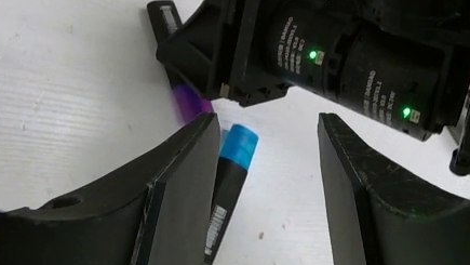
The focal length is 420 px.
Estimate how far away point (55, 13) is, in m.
0.292
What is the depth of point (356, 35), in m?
0.221
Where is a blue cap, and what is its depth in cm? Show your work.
Position in the image: (239, 148)
Endpoints: (232, 161), (248, 129)
Apparent size = sqrt((248 - 232)**2 + (161 - 129)**2) = 36 px
Real size ~ 3.0 cm
Distance = focal length * real size / apparent size = 420 * 3.0 / 36 = 35.0 cm
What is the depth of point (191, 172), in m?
0.106
